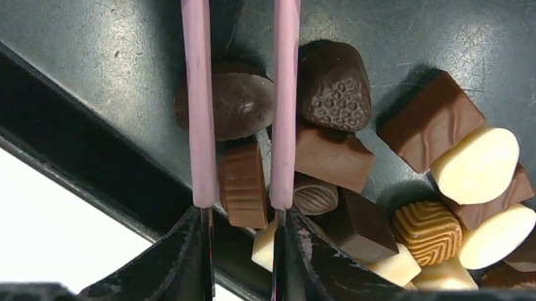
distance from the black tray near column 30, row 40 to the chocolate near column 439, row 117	14.4 centimetres
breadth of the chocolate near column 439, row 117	3.2 centimetres
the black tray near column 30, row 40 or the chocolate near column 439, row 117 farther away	The chocolate
